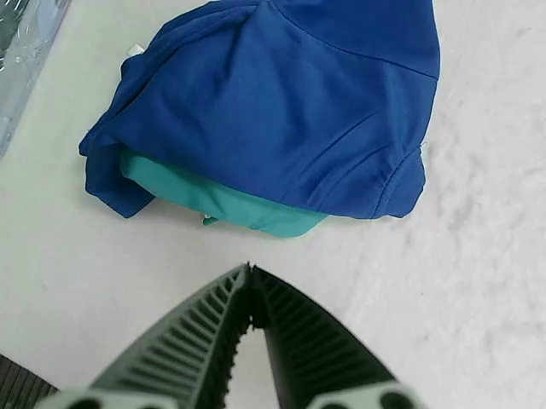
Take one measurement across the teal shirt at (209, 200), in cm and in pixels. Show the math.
Real span ≈ 13.8 cm
Endpoints: (120, 171), (306, 232)
Span in pixels = √((306 - 120)² + (232 - 171)²) = 196 px
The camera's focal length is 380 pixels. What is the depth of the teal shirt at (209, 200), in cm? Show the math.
Distance = focal length · real span / span in pixels = 380 · 13.8 / 196 = 26.8 cm
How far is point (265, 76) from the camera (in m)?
0.258
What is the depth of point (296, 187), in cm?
26.5
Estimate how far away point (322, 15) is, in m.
0.273
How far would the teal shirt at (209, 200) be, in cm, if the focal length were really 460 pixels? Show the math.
Distance = focal length · real span / span in pixels = 460 · 13.8 / 196 = 32.4 cm
